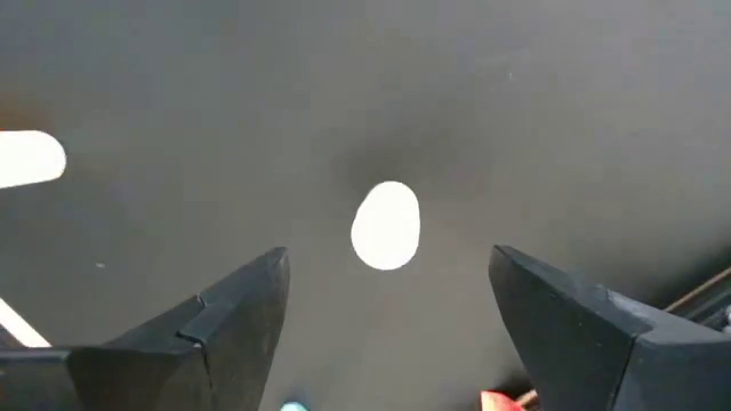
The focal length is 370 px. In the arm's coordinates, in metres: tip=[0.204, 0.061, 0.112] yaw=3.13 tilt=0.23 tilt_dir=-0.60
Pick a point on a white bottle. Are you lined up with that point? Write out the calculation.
White bottle: at (386, 226)
Going straight down, the gripper lands at: (419, 190)
Offset right in the picture ≈ -0.012 m
Offset up in the picture ≈ -0.006 m
Picture right, in the arm's axes = (cos(yaw), sin(yaw)) = (cos(3.13), sin(3.13)) = (-1.000, 0.012)
Picture up, in the arm's axes = (-sin(yaw), cos(yaw)) = (-0.012, -1.000)
Move = offset right * picture right + offset up * picture up = -0.012 * (-1.000, 0.012) + (-0.006) * (-0.012, -1.000) = (0.012, 0.006) m
New position = tip + move = (0.204, 0.061) + (0.012, 0.006) = (0.216, 0.067) m
Length of the move = sqrt(0.012^2 + 0.006^2) = 0.013 m
Lined up (within 0.02 m)? 0.013 < 0.02, so yes
